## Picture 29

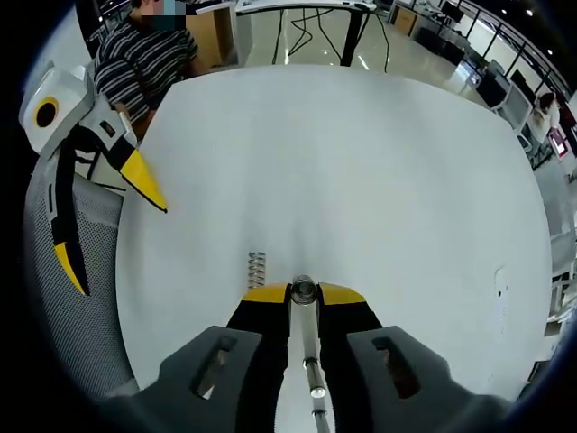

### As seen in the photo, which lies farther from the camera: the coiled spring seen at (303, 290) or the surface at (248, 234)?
The surface at (248, 234) is deeper.

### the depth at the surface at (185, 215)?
The surface at (185, 215) sits about 19.2 centimeters away.

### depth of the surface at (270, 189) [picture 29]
Somewhere near 20.8 centimeters.

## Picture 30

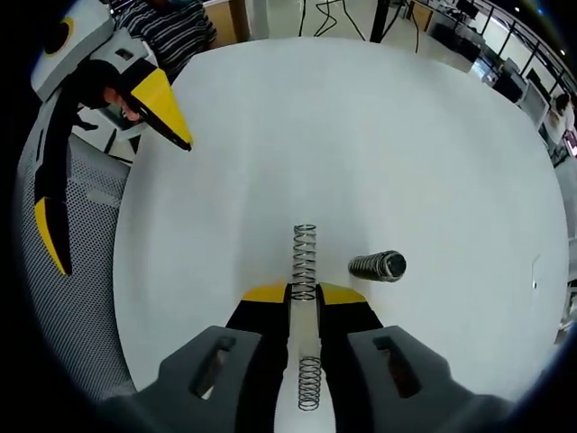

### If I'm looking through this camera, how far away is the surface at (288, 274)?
Maybe 12.5 centimeters.

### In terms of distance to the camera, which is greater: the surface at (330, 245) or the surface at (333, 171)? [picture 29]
Probably the surface at (333, 171).

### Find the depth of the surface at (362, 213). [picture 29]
The surface at (362, 213) sits about 20.2 centimeters away.

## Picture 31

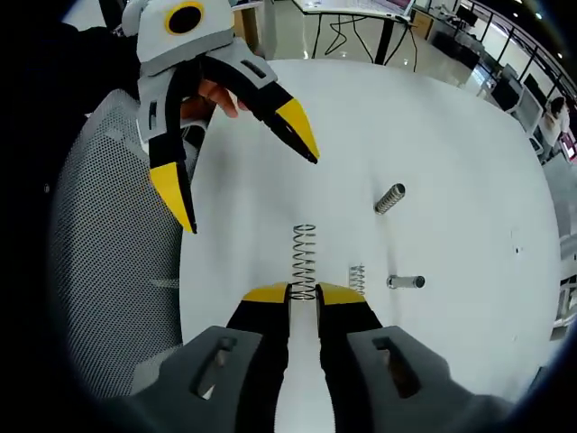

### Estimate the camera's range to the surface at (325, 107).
I'd say 29.6 centimeters.

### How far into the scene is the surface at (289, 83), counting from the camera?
32.9 centimeters, roughly.

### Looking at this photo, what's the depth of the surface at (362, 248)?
The camera is 20.4 centimeters from the surface at (362, 248).

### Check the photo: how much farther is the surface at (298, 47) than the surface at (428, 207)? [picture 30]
I'd say 10.3 centimeters.

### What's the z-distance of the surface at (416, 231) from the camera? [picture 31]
Roughly 20.9 centimeters from the viewpoint.

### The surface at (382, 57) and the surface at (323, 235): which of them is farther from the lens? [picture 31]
The surface at (382, 57), by depth.

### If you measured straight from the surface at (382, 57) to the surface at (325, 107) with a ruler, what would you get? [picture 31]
About 57.3 centimeters, straight-line.

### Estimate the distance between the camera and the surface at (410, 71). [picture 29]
I'd say 144.8 centimeters.

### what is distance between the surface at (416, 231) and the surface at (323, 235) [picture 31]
About 12.3 centimeters apart.

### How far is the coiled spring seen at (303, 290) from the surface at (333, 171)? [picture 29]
Approximately 14.6 centimeters.

